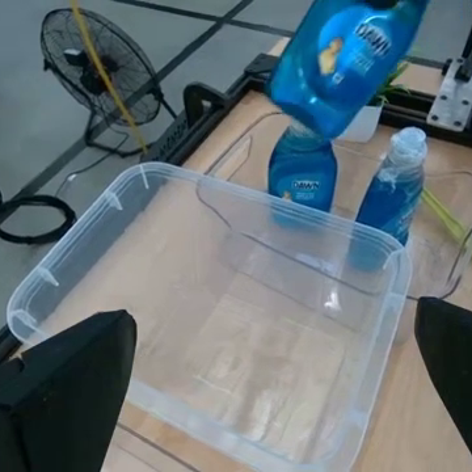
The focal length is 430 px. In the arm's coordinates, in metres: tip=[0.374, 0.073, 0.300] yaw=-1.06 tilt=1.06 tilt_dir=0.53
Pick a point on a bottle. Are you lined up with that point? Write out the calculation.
Bottle: pixel (303, 161)
Spot straight below the gripper: below the image
Offset right in the image ≈ 0.056 m
Offset up in the image ≈ 0.290 m
Image right, in the arm's axes = (cos(yaw), sin(yaw)) = (cos(-1.06), sin(-1.06)) = (0.489, -0.872)
Image up, in the arm's axes = (-sin(yaw), cos(yaw)) = (0.872, 0.489)
Move = offset right · image right + offset up · image up = 0.056 · (0.489, -0.872) + 0.290 · (0.872, 0.489) = (0.280, 0.093) m
Goal = tip + move = (0.374, 0.073) + (0.280, 0.093) = (0.654, 0.166) m
Distance to move = √(0.280² + 0.093²) = 0.295 m
Lined up (within 0.02 m)? 0.295 ≥ 0.02, so no
